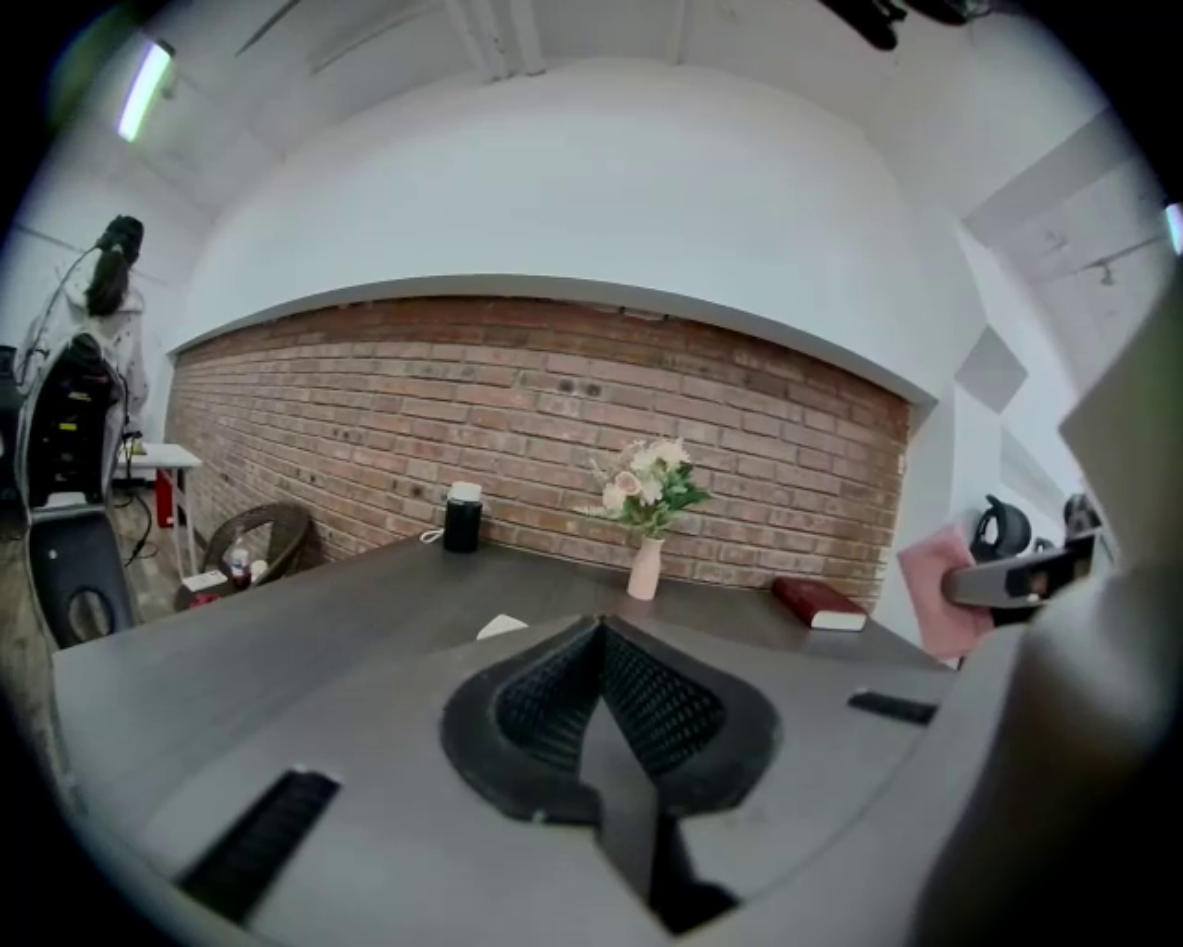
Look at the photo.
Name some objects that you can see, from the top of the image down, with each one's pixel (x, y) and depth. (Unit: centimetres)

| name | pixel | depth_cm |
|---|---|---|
| flower bouquet | [649, 483] | 47.1 |
| black bottle | [463, 507] | 57.8 |
| pink vase | [646, 568] | 54.7 |
| dark red book | [821, 607] | 47.0 |

